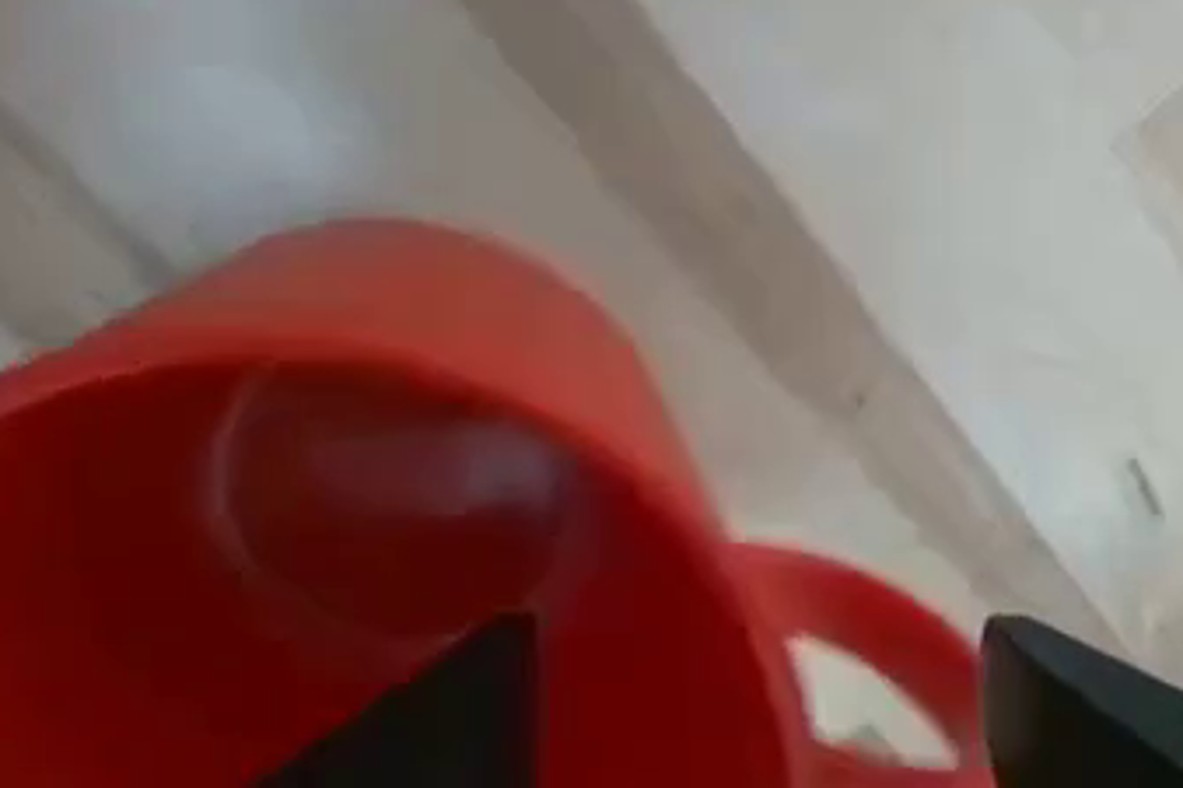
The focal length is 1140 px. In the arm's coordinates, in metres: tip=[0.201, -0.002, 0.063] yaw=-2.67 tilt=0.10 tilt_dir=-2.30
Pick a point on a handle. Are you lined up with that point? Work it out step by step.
Handle: pixel (810, 597)
Going straight down, the gripper lands at: (711, 434)
Offset right in the image ≈ 0.015 m
Offset up in the image ≈ -0.022 m
Image right, in the arm's axes = (cos(yaw), sin(yaw)) = (cos(-2.67), sin(-2.67)) = (-0.891, -0.454)
Image up, in the arm's axes = (-sin(yaw), cos(yaw)) = (0.454, -0.891)
Move = offset right * image right + offset up * image up = 0.015 * (-0.891, -0.454) + (-0.022) * (0.454, -0.891) = (-0.023, 0.013) m
New position = tip + move = (0.201, -0.002) + (-0.023, 0.013) = (0.178, 0.011) m
Distance to move = sqrt((-0.023)^2 + 0.013^2) = 0.026 m
Lined up (within 0.02 m)? 0.026 >= 0.02, so no
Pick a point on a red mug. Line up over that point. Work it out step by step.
Red mug: pixel (85, 611)
Going straight down, the gripper lands at: (711, 434)
Offset right in the image ≈ -0.086 m
Offset up in the image ≈ -0.012 m
Image right, in the arm's axes = (cos(yaw), sin(yaw)) = (cos(-2.67), sin(-2.67)) = (-0.891, -0.454)
Image up, in the arm's axes = (-sin(yaw), cos(yaw)) = (0.454, -0.891)
Move = offset right * image right + offset up * image up = -0.086 * (-0.891, -0.454) + (-0.012) * (0.454, -0.891) = (0.071, 0.050) m
New position = tip + move = (0.201, -0.002) + (0.071, 0.050) = (0.272, 0.048) m
Distance to move = sqrt(0.071^2 + 0.050^2) = 0.087 m
Lined up before moving (within 0.02 m)? 0.087 >= 0.02, so no
